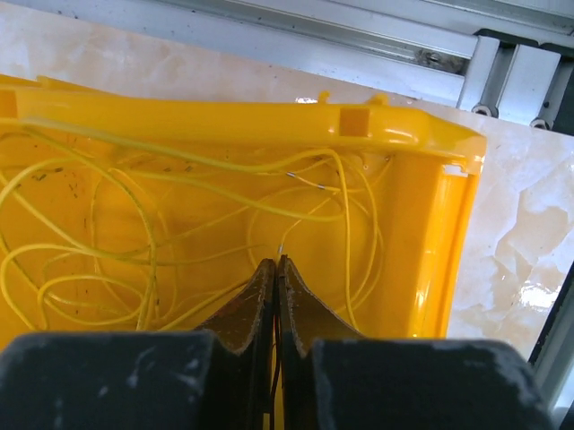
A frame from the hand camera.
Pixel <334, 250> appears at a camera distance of 16.9 cm.
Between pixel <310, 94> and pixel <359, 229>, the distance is 6.6 cm.
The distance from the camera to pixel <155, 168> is 16.0 cm.
